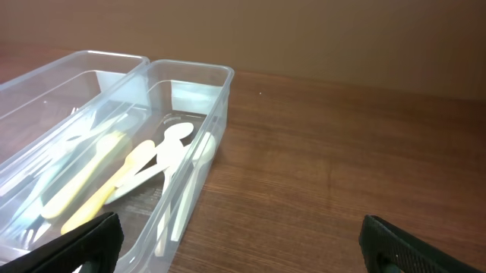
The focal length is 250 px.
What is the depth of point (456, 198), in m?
0.323
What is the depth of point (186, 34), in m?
0.588
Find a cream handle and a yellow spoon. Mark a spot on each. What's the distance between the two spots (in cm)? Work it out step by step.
Cream handle: pixel (85, 213), depth ≈ 25.5 cm
Yellow spoon: pixel (59, 201), depth ≈ 28.1 cm
Difference in the image plane ≈ 4.7 cm
Depth difference = 28.1 − 25.5 = 2.6 cm
Distance = √(difference in the image plane² + depth difference²) = √(4.7² + 2.6²) = 5.4 cm
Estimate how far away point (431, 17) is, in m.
0.467
